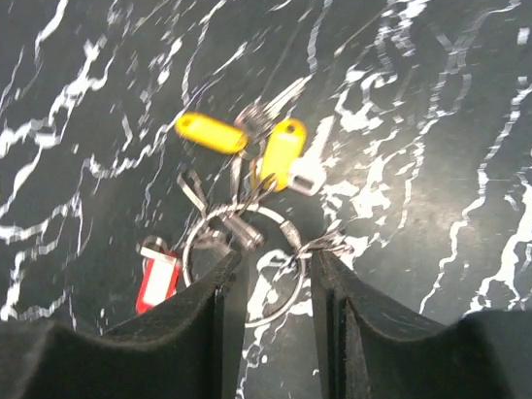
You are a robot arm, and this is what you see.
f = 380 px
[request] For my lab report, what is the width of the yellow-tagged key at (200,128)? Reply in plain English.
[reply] The breadth of the yellow-tagged key at (200,128) is about 18 millimetres.
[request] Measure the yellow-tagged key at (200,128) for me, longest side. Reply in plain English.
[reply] At its longest, the yellow-tagged key at (200,128) measures roughly 48 millimetres.
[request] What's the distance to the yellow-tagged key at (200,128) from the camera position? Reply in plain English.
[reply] The estimated depth of the yellow-tagged key at (200,128) from the camera is 250 millimetres.
